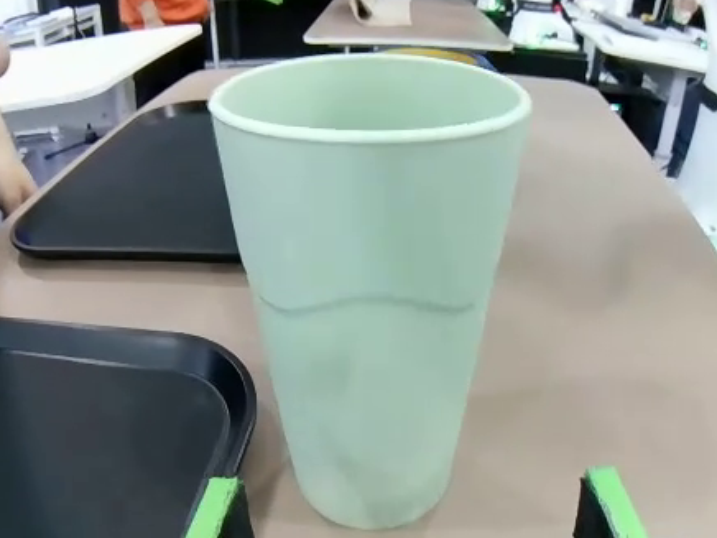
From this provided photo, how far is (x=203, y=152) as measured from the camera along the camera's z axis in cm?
55.1

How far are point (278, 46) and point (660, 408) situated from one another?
4.336m

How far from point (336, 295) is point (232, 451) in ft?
0.395

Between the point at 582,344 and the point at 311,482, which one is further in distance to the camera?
the point at 582,344

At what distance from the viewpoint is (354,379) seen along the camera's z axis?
170mm

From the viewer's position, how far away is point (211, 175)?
503 millimetres

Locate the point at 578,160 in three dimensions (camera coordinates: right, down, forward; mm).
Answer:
(208, -107, 541)

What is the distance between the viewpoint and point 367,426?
0.597ft

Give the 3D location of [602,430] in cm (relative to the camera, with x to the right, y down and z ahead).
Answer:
(11.4, 7.5, 25.7)

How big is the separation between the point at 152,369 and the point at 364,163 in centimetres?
21.2

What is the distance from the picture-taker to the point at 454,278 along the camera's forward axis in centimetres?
15.6

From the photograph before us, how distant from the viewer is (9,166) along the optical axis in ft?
1.726

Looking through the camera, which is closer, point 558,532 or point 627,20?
point 558,532

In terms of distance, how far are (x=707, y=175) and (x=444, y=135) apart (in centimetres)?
70.2

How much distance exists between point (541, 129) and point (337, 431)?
1.697 ft

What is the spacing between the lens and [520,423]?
263 millimetres

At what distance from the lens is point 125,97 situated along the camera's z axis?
3.792 ft

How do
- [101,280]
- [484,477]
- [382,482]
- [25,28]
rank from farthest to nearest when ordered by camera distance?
[25,28] > [101,280] > [484,477] > [382,482]

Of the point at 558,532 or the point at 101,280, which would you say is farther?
the point at 101,280

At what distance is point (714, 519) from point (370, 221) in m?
0.202

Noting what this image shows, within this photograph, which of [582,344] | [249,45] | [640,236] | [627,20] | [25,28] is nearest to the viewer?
[582,344]

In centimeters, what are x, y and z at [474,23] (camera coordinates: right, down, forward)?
(38.2, -85.3, 191.9)

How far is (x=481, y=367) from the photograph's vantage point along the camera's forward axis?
29.6 centimetres
